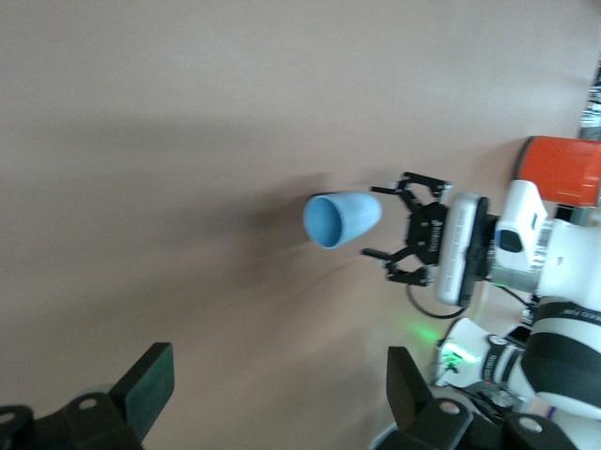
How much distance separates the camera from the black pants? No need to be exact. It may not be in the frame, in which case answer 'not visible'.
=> not visible
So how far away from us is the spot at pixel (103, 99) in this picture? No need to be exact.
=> about 340 mm
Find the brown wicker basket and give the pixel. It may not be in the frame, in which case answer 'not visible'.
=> not visible
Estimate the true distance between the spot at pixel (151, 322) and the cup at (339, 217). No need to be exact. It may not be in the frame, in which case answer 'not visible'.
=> about 285 mm
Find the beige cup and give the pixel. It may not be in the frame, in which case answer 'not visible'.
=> not visible
